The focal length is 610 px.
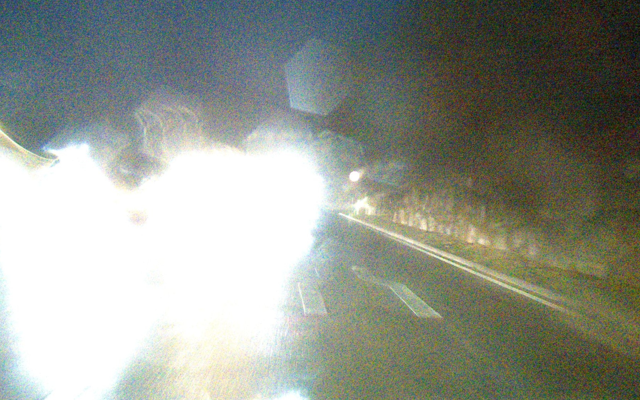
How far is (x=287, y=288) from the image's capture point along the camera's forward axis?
32.9ft

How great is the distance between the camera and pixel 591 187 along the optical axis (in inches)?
424

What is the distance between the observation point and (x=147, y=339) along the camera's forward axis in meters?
6.52

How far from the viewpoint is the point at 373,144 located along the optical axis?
164 ft

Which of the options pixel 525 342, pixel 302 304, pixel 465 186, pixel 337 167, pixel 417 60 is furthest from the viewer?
pixel 337 167

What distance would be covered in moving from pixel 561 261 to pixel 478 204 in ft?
17.9

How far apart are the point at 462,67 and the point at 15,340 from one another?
27.6m

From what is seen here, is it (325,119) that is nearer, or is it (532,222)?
(532,222)

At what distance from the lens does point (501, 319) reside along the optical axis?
7.81 meters

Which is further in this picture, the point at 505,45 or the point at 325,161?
the point at 325,161

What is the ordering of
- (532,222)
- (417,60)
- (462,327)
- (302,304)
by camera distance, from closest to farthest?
(462,327), (302,304), (532,222), (417,60)

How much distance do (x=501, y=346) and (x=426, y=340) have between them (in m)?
0.78

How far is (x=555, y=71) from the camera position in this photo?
77.3 feet

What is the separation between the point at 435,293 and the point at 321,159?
31.2 meters

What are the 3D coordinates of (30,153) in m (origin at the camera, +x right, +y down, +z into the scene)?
(-28.19, -4.34, 59.68)

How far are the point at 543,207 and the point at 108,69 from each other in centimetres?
3946

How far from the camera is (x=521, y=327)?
733 cm

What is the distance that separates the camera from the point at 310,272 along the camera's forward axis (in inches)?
468

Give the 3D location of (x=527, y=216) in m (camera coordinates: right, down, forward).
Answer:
(4.52, 0.35, 13.42)

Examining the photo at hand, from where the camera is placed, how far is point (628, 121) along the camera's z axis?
16675 mm

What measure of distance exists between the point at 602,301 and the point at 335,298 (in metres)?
3.61

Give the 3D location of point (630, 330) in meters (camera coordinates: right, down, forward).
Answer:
(3.67, 1.47, 7.30)

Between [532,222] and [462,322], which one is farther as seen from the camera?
[532,222]
